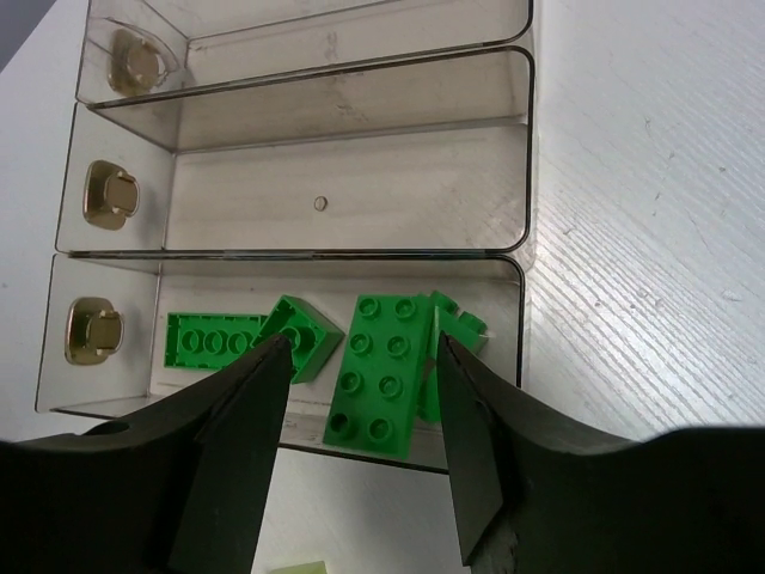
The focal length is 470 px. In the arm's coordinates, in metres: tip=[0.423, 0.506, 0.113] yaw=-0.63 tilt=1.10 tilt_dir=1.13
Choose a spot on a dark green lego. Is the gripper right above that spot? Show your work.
Dark green lego: at (371, 419)
Spot straight below the gripper: (398, 352)
Gap right in the picture ~ -0.009 m
Gap up in the picture ~ -0.025 m
Picture right, in the arm's axes = (cos(yaw), sin(yaw)) = (cos(-0.63), sin(-0.63)) = (0.808, -0.589)
Picture up, in the arm's axes = (-sin(yaw), cos(yaw)) = (0.589, 0.808)
Move = gap right * picture right + gap up * picture up = -0.009 * (0.808, -0.589) + (-0.025) * (0.589, 0.808) = (-0.022, -0.015) m
Goal = tip + move = (0.423, 0.506) + (-0.022, -0.015) = (0.401, 0.491) m
Length of the move = sqrt((-0.022)**2 + (-0.015)**2) = 0.027 m
Lined up (within 0.02 m)? 0.027 >= 0.02, so no
